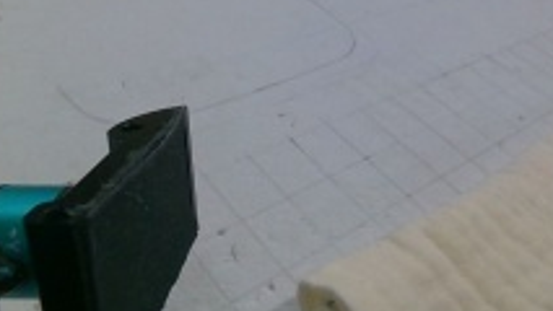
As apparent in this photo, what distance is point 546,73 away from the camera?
0.290 m

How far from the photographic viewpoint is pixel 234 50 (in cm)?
26.7

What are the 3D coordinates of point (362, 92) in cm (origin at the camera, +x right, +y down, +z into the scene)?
(4.0, -2.9, 25.6)

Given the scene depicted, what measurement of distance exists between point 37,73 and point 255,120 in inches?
3.51

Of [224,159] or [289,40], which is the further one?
[289,40]

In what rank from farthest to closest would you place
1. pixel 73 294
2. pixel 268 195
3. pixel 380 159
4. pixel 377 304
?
pixel 380 159, pixel 268 195, pixel 377 304, pixel 73 294

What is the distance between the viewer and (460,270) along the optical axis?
0.514 ft

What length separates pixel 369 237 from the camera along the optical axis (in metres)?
0.194

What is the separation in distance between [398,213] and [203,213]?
69 millimetres

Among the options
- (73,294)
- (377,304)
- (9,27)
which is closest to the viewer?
(73,294)

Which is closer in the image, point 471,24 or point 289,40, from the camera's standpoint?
point 289,40

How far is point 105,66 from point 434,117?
0.145 meters

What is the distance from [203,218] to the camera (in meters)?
0.192

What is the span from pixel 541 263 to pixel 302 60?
0.482ft

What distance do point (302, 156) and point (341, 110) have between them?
37 millimetres

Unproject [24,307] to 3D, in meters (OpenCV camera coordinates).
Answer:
(-0.065, 0.039, 0.159)

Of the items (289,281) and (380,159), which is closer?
(289,281)

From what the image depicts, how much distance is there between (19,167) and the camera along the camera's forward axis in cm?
19.9

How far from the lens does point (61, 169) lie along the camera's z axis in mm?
201

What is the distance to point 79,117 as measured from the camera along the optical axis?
221mm

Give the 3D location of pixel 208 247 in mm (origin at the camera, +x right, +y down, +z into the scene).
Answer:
(-20, 29, 184)

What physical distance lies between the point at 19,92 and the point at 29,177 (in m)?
0.047

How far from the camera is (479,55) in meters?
0.294
